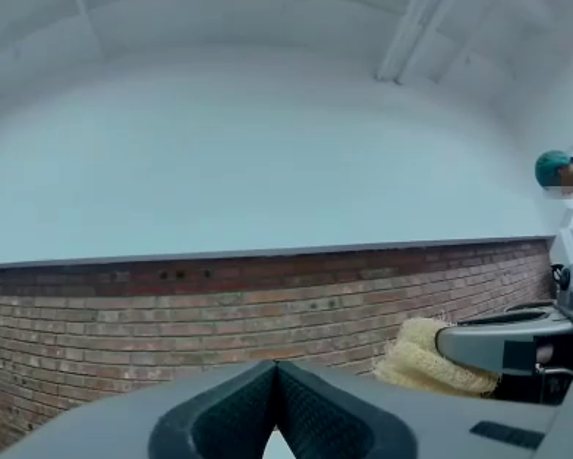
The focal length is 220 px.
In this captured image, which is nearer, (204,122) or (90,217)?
(90,217)

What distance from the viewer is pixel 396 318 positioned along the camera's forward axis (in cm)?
94.9

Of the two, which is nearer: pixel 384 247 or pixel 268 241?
pixel 268 241

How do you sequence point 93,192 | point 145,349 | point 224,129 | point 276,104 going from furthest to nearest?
point 276,104, point 224,129, point 93,192, point 145,349

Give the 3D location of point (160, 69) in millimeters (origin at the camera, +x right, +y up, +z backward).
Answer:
(-804, 1080, -1185)

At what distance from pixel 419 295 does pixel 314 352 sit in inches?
24.74

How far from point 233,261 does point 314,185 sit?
49.0 centimetres

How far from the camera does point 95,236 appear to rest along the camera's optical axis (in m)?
0.724

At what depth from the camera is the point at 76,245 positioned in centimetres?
69.3

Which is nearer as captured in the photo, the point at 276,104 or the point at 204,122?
the point at 204,122

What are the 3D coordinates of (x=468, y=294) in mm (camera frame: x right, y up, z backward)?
(1086, -355, -1085)

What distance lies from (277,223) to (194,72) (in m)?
1.164

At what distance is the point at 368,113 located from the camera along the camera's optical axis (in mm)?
1295

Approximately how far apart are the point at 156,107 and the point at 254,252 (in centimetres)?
98.1

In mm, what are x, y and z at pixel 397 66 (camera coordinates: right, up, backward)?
(887, 1305, -1489)

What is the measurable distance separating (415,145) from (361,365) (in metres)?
1.292

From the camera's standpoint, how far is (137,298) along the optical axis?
78.7 cm

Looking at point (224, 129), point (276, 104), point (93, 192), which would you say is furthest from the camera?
point (276, 104)

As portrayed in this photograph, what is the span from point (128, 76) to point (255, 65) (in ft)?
2.787

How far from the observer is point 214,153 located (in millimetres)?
967

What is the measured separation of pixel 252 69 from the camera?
4.221ft

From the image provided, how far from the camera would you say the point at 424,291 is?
40.76 inches

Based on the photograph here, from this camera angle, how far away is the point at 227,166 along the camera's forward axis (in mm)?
949
